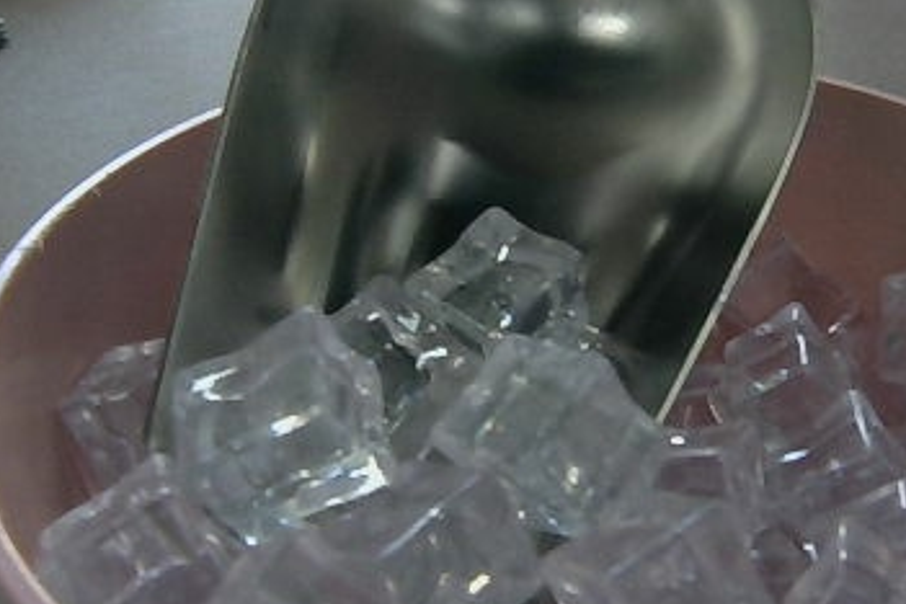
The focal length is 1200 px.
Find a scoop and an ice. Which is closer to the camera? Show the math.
Scoop: at (538, 9), depth ~ 22.7 cm
Ice: at (274, 422), depth ~ 19.3 cm
Depths: 19.3 < 22.7
Closer to the camera: ice
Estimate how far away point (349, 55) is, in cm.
22.4
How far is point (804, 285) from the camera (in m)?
0.270
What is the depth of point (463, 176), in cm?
22.8
